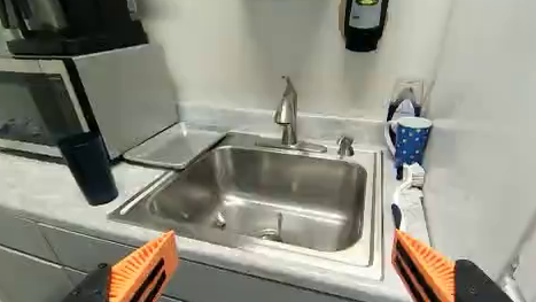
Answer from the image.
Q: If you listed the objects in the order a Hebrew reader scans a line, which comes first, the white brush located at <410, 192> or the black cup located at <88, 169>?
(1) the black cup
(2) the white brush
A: 2
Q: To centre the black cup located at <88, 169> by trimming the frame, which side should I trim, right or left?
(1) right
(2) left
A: 1
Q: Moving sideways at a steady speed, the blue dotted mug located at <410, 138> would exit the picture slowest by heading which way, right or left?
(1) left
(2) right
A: 1
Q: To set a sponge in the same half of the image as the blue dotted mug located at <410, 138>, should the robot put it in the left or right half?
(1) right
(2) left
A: 1
